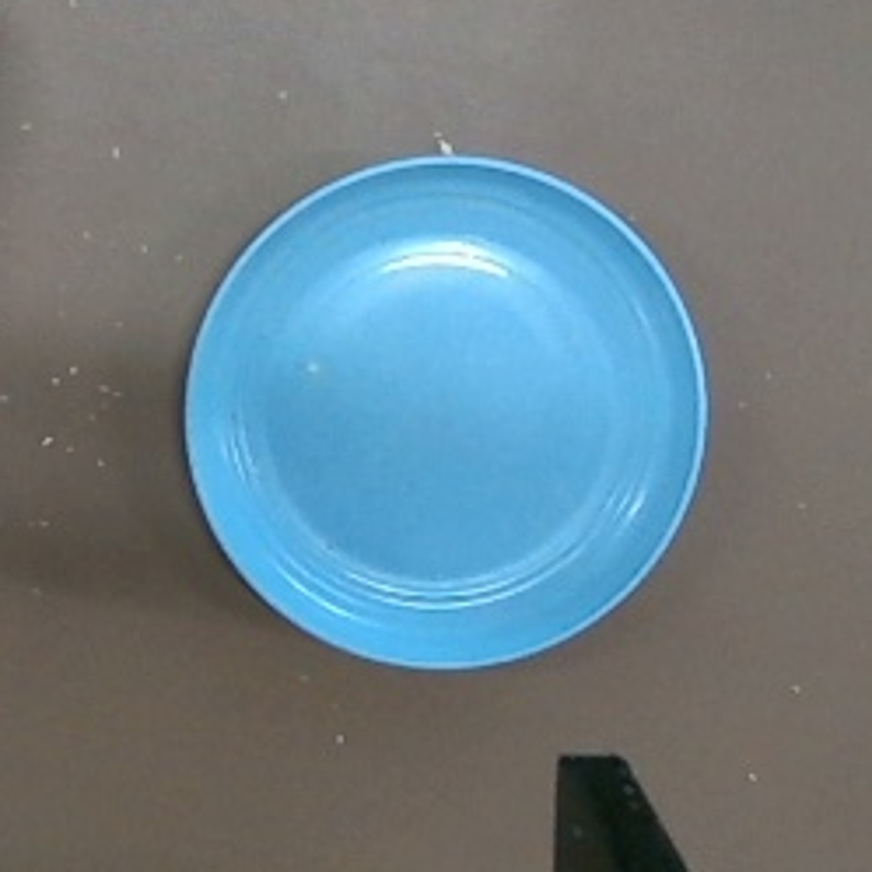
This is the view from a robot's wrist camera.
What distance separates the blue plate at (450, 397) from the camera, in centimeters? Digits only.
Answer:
53.3
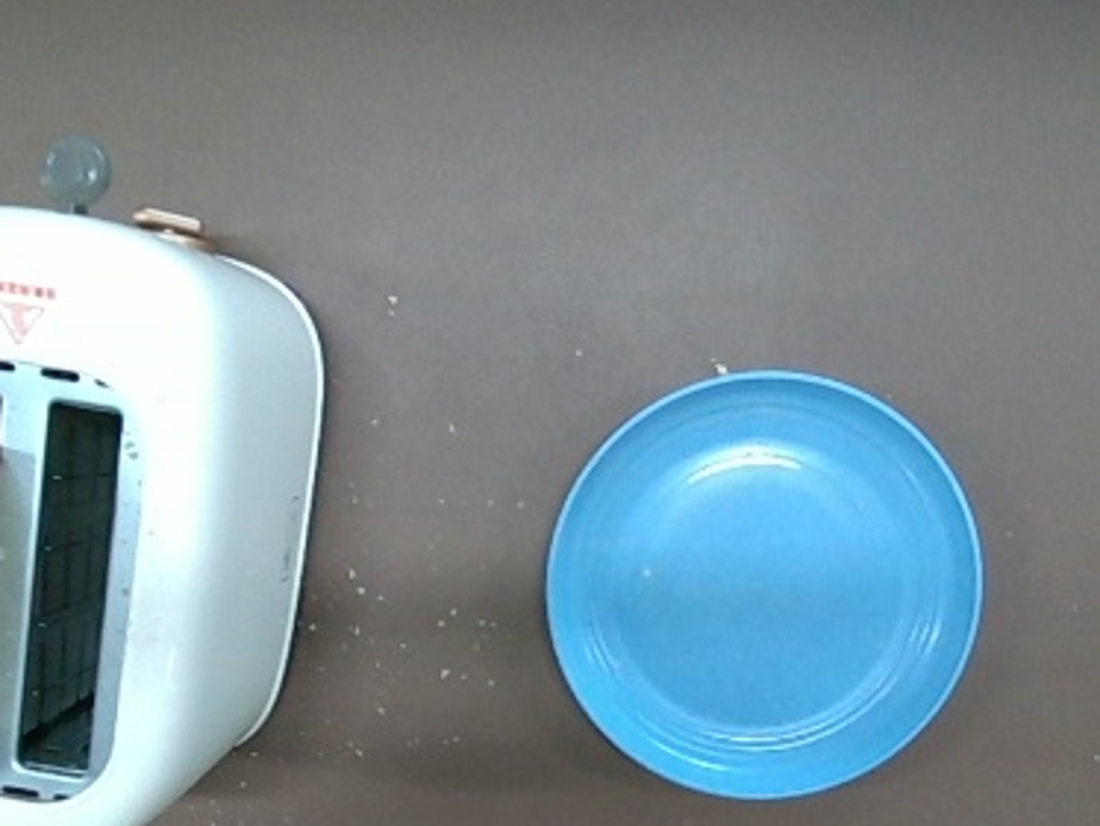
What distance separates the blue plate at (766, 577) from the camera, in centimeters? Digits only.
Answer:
53.7
